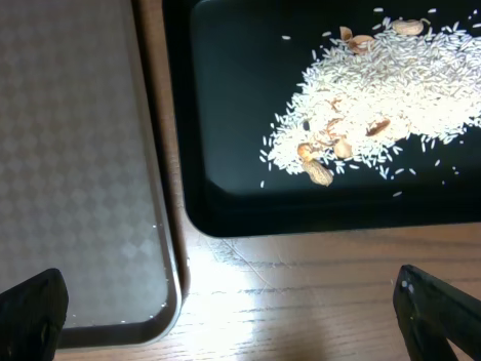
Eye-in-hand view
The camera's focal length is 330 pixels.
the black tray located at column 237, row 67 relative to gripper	0.9cm to the right, then 4.0cm up, then 19.6cm forward
